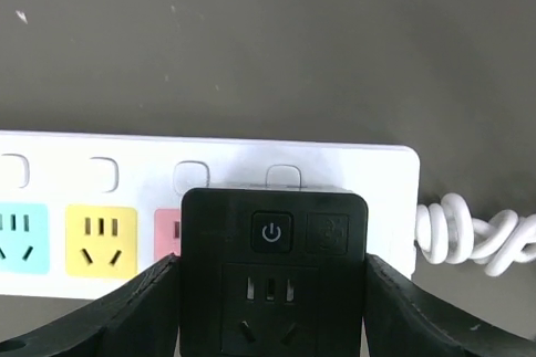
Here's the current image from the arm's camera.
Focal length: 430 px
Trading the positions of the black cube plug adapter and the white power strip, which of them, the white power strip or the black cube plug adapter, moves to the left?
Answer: the black cube plug adapter
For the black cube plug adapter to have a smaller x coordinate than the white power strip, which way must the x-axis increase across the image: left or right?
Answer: left
